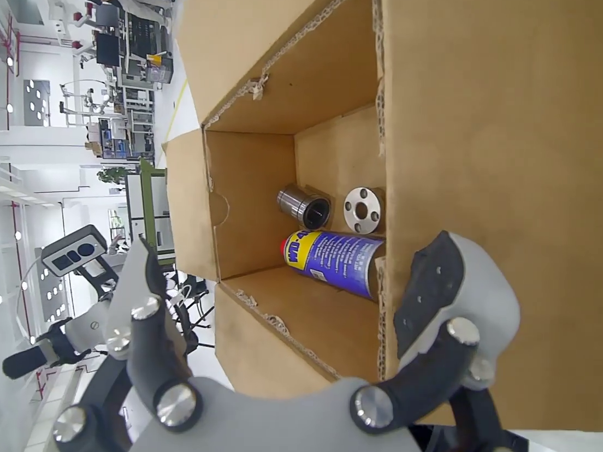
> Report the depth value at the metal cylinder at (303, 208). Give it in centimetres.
approximately 36.0 centimetres
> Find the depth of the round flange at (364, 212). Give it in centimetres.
approximately 31.8 centimetres
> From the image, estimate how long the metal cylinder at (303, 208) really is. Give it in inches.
approximately 3.3 inches
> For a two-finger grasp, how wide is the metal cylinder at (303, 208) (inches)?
approximately 1.6 inches
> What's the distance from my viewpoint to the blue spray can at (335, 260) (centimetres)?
approximately 29.5 centimetres
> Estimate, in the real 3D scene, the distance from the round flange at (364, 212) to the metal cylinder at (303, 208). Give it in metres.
approximately 0.084 metres
